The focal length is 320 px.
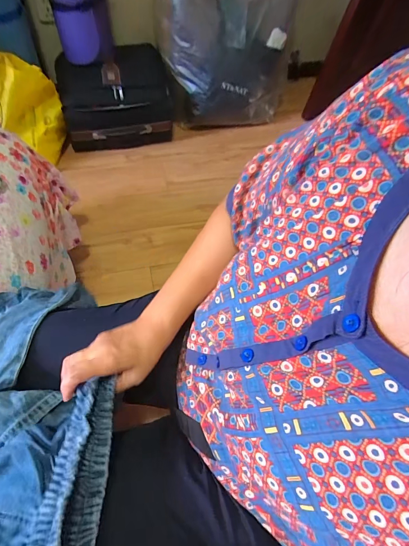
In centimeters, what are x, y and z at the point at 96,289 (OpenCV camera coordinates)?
(-36.5, 5.8, 101.6)

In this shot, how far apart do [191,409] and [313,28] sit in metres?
1.679

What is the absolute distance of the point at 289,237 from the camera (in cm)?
28.7

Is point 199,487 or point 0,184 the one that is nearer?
point 199,487

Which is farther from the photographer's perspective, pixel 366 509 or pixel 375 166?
pixel 375 166

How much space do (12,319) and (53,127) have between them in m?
1.054

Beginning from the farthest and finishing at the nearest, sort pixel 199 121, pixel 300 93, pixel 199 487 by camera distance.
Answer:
pixel 300 93
pixel 199 121
pixel 199 487

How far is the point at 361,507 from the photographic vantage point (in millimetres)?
209

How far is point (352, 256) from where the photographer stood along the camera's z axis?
0.243 meters

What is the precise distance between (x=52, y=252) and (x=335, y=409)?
2.458ft

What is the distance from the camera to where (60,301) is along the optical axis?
20.91 inches

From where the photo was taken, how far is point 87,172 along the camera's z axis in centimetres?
130.6

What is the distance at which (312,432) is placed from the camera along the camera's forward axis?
0.236m

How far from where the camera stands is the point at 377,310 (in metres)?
0.222

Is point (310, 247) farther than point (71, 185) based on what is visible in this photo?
No

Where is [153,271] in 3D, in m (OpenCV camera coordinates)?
(-0.188, -0.001, 1.093)

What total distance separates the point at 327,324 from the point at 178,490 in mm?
291

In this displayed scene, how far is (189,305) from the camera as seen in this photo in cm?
43.4

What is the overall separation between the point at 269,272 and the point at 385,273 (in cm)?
9.7

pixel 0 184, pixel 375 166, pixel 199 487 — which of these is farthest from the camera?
pixel 0 184

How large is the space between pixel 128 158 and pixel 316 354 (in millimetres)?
1326

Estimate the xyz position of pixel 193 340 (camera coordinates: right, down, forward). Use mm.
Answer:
(-17, 88, 402)

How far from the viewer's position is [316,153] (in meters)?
0.295
